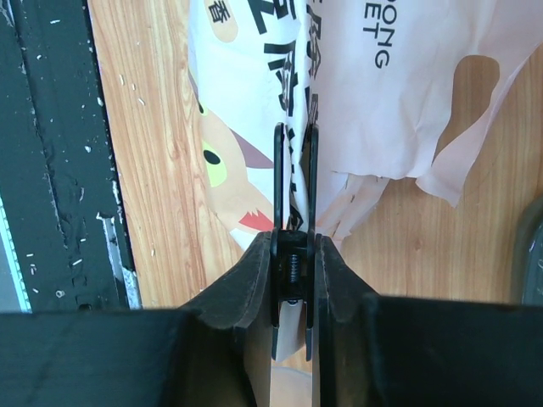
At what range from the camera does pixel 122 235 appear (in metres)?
0.350

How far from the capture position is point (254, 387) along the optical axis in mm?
69

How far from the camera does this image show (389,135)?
16.7 centimetres

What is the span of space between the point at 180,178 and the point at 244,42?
20.2 cm

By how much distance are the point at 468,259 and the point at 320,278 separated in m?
0.256

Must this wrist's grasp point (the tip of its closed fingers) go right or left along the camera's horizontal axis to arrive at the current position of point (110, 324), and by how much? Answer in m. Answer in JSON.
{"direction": "left", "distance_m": 0.017}

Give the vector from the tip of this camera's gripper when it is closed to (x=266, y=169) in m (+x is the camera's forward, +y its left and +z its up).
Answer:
(0.022, 0.004, 0.033)

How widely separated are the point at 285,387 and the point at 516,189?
27.9cm

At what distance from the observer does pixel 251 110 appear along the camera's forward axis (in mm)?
157

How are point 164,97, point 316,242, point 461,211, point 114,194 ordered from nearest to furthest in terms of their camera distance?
point 316,242 → point 461,211 → point 164,97 → point 114,194

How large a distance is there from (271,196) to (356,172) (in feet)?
0.141

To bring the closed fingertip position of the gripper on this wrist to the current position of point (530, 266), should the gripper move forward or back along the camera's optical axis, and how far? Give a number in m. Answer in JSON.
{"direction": "forward", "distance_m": 0.080}

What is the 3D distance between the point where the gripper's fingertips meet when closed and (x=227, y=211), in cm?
5.4

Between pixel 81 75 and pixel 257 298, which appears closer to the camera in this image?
pixel 257 298

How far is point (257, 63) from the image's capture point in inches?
5.71

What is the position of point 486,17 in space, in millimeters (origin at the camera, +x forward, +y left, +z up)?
(153, -94, 82)

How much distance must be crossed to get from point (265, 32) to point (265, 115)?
0.033m

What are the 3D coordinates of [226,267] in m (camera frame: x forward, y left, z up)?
(0.341, 0.041, -0.059)

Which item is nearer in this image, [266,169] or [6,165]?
[266,169]

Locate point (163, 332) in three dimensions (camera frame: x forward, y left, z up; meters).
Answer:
(0.033, 0.010, -0.012)

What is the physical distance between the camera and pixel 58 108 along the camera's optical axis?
327 millimetres

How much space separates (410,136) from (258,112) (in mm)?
74

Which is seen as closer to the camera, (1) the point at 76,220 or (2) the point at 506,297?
(2) the point at 506,297

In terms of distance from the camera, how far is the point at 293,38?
131mm

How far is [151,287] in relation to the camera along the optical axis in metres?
0.359

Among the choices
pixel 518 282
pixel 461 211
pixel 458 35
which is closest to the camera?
pixel 458 35

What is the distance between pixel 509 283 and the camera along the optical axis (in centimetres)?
29.9
